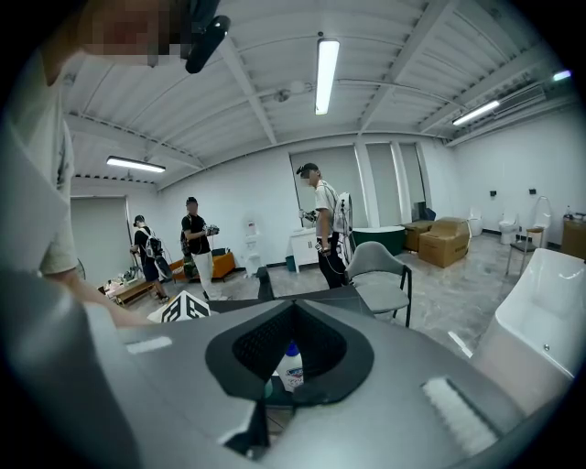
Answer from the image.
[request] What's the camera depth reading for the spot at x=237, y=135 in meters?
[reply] 2.22 meters
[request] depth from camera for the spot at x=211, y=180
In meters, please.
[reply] 2.95 meters
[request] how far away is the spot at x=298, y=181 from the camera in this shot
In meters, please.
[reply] 2.92 meters
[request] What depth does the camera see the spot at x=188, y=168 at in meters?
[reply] 2.78 meters
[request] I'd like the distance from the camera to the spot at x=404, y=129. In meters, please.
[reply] 2.19 meters
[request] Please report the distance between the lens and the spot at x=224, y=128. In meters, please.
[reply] 1.92 meters
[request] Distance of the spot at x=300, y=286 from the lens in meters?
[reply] 2.07 meters
